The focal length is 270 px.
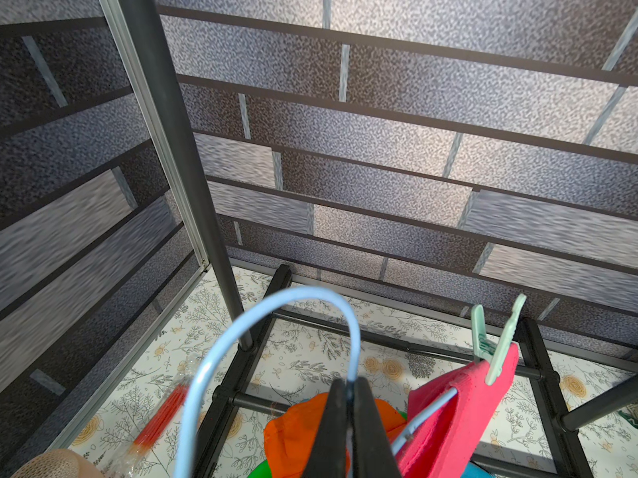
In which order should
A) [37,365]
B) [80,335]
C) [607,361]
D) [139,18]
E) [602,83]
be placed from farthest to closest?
[607,361] > [80,335] > [37,365] > [602,83] > [139,18]

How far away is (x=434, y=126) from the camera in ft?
1.28

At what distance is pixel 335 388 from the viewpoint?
0.09 metres

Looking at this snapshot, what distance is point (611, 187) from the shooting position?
0.36 m

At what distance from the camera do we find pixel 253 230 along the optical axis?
649mm

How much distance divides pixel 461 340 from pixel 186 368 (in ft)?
1.77

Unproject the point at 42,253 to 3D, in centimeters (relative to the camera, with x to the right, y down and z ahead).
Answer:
(-37.3, 1.9, 40.8)

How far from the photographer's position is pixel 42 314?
0.42 meters

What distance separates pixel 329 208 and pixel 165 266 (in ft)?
1.27

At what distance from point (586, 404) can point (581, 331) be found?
0.24m

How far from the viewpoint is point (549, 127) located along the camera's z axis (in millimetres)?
345

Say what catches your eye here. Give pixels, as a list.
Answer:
- mint clothespin [505, 347]
- raised hanger [274, 306]

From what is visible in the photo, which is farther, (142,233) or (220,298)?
(220,298)

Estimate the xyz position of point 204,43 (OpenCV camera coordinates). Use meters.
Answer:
(-0.171, -0.278, 0.427)

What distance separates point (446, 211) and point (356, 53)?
0.934 feet

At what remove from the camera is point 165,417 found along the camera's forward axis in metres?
0.46

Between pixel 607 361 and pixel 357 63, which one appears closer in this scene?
pixel 357 63

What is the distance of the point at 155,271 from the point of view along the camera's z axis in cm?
60.9
